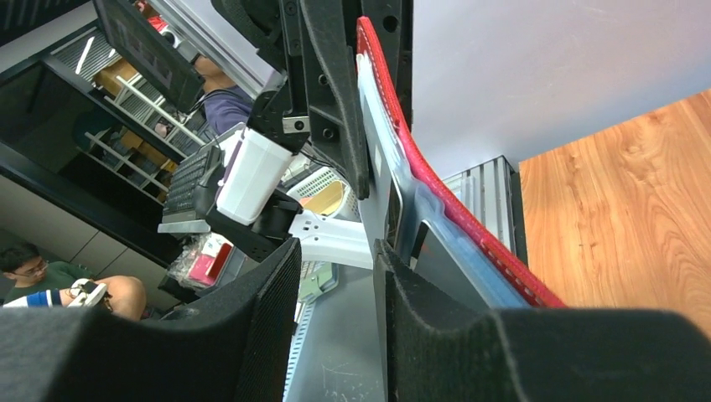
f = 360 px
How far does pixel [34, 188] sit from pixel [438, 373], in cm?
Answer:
435.0 cm
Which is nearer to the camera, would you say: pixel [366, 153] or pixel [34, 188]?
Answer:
pixel [366, 153]
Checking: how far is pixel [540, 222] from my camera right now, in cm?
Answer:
55.6 cm
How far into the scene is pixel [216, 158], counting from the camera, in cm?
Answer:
67.5 cm
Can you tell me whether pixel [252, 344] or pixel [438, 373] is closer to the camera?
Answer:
pixel [438, 373]
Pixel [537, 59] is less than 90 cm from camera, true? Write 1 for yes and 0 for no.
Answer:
1
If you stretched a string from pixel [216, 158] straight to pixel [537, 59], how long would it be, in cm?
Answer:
57.6 cm
